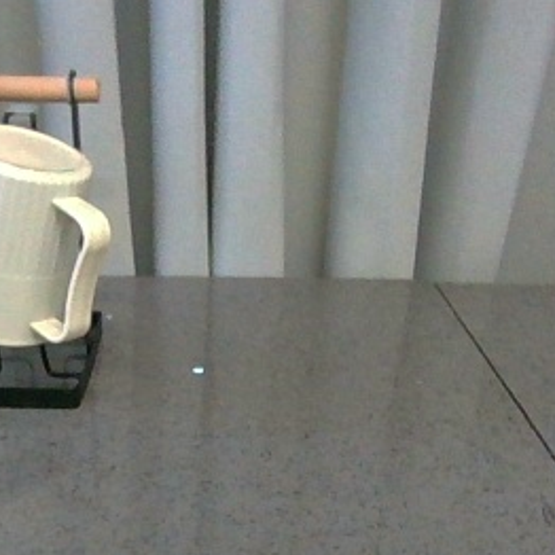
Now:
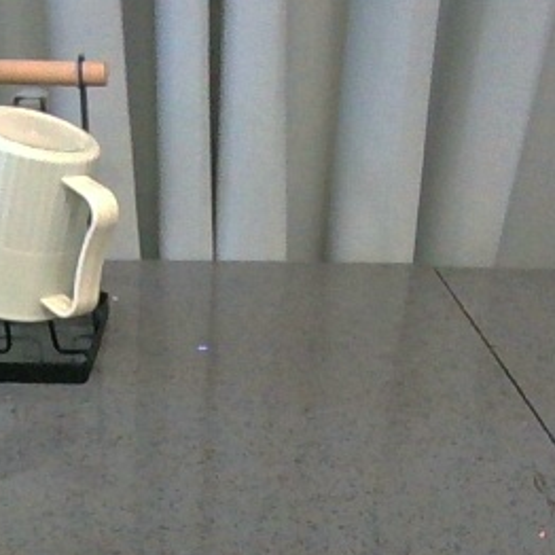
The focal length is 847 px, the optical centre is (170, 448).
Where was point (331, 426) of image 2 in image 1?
[331, 454]
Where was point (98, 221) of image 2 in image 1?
[90, 244]
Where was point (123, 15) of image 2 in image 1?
[117, 27]
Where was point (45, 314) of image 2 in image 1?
[35, 339]
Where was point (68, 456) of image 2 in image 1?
[59, 487]
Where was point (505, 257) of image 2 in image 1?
[507, 272]
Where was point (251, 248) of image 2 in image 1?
[247, 264]
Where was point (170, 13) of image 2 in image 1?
[165, 25]
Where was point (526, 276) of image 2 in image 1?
[528, 292]
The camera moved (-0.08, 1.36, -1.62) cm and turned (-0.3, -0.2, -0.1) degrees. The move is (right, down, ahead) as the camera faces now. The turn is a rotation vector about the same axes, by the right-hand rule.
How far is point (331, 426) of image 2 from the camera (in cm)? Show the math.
In image 1: (331, 454)
Lens distortion: small
Corrected for the turn = (331, 454) rotated by (0.3, 0.2, 0.1) degrees = (334, 450)
Parallax in y = 450 - 426 = 24 px
Pixels from centre = 450 - 448 = 2 px
Depth = (focal length * move down - pixels from centre * move ahead) / parallax = (847 * 1.36 - 2 * (-1.62)) / 24 = (1151.92 - (-3.24)) / 24 = 1155.16 / 24 = 48.1 cm
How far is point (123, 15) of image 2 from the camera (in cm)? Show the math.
In image 1: (117, 27)
Lens distortion: small
Corrected for the turn = (117, 27) rotated by (0.3, 0.2, 0.1) degrees = (121, 21)
Parallax in y = 21 - 15 = 6 px, too small to triangulate
Depth ~ 66.4 cm
